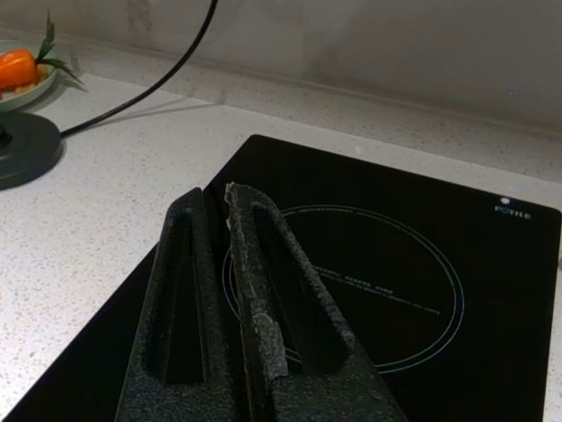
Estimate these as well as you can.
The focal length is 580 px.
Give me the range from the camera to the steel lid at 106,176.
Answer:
not in frame
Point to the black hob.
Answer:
394,292
